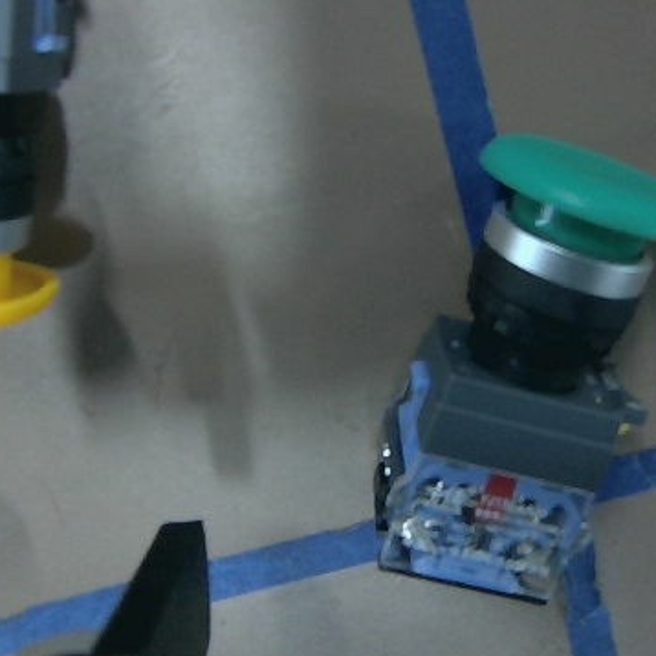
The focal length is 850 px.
Distance from the end of the fingers to the green button located at (x=546, y=378), please. approx. 0.037 m
